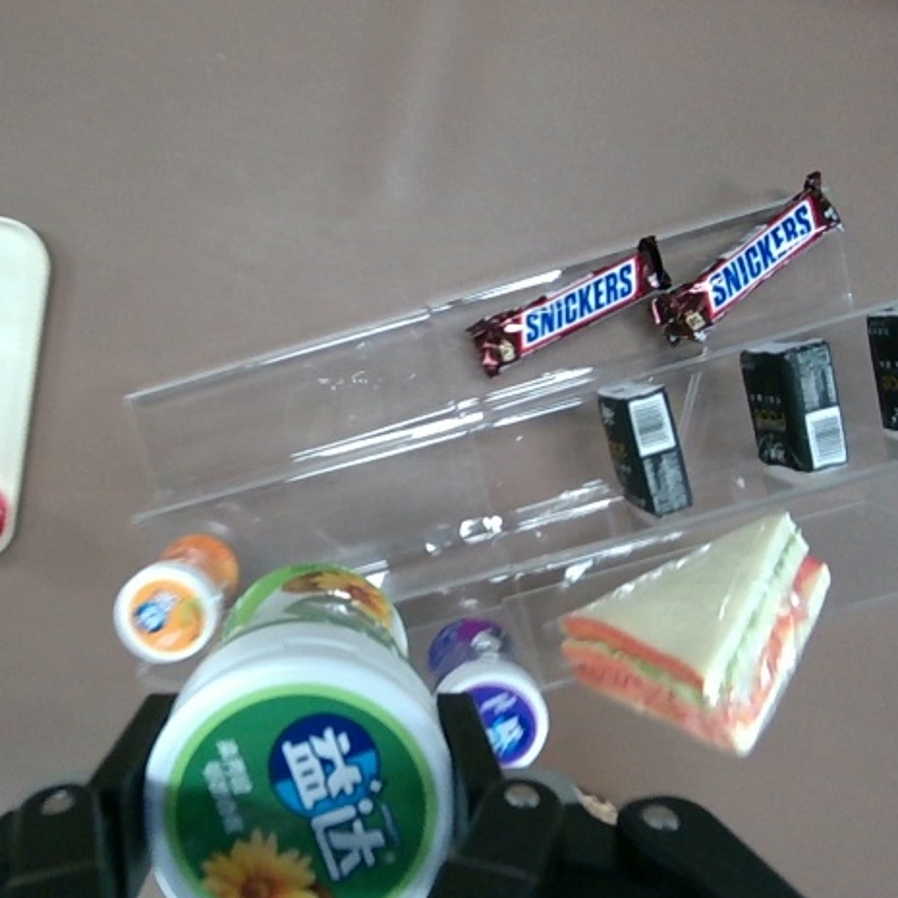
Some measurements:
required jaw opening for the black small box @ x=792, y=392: 48 mm
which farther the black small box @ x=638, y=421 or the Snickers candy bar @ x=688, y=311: The Snickers candy bar
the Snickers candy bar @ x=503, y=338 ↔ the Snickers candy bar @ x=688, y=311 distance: 127 mm
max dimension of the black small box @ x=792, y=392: 76 mm
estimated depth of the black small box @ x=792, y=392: 422 mm
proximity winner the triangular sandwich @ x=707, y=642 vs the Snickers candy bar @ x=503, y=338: The triangular sandwich
